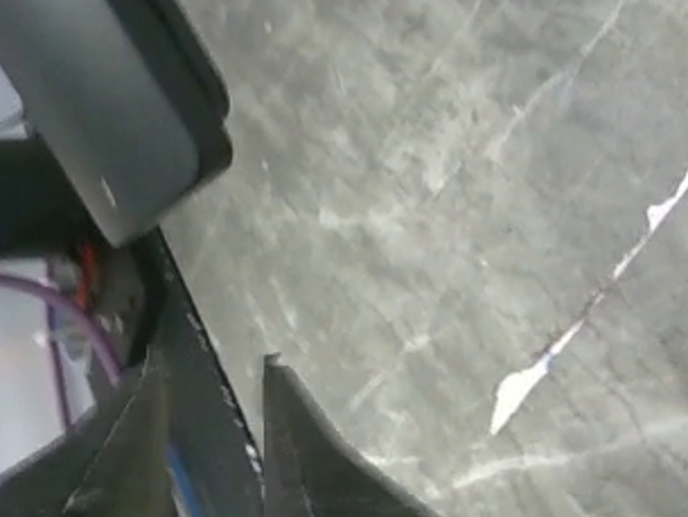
1. How far from the camera would you say the point at <630, 19> is (millimetres)?
172 mm
2. need distance the point at <630, 19> to the point at <477, 337>
Use millimetres.
79 mm
3. Seen from the camera, which is farther off, the point at <21, 222> or the point at <477, 337>?
The point at <21, 222>
4. Which one is less deep in the scene, the point at <240, 86> or the point at <440, 132>?
The point at <440, 132>
5. Give the depth of the point at <93, 493> relative to the camera. Use millimetres.
93 mm
6. Based on this photo, what's the distance between the point at <440, 132> and the point at <21, 222> (millimetres)?
252 mm
7. From the camera, how far is the point at <662, 244> (millimetres)?
170 mm
